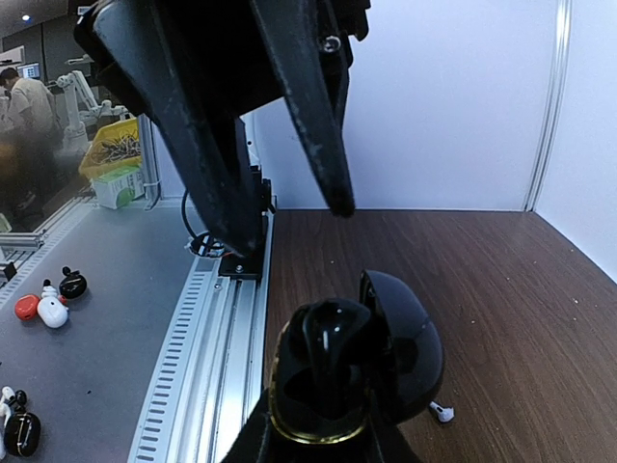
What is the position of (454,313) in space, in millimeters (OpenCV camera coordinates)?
(205, 121, 434)

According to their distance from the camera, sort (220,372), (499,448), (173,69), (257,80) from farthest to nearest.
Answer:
(220,372) > (499,448) > (257,80) > (173,69)

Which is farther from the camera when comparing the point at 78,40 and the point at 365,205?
the point at 365,205

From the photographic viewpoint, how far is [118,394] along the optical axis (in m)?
0.287

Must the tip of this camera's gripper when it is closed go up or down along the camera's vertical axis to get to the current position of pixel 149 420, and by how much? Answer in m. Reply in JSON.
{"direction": "down", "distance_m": 0.142}

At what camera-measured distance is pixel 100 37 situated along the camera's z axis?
6.4cm

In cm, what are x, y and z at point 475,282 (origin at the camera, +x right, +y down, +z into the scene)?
(27.2, 8.8, 49.9)

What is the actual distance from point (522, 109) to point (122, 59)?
89.5 centimetres

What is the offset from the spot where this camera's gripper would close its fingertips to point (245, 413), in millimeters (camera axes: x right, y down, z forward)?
(-71, 132, 199)

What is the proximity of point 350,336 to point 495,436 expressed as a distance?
1.090 feet

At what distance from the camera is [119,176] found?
2.231 feet

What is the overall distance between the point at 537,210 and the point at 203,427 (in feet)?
3.107

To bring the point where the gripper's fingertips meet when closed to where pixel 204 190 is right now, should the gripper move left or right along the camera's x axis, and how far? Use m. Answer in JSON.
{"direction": "left", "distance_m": 0.022}

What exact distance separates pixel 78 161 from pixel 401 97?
118.7 cm

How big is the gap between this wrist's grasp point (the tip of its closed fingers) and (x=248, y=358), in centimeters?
29.3

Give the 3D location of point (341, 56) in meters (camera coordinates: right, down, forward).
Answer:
(0.010, -0.059, 0.101)

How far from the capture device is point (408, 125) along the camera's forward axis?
69.2 centimetres

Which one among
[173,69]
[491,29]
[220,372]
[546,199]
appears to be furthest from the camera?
[546,199]

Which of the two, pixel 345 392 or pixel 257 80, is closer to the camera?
pixel 345 392

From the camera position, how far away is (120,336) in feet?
1.193

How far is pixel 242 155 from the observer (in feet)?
0.304

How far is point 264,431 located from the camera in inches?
2.55

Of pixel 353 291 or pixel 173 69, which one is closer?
pixel 173 69

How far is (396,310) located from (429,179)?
2.433 ft

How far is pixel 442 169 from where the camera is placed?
2.451ft

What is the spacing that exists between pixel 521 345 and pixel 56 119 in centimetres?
156.2

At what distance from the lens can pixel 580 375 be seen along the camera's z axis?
30.8cm
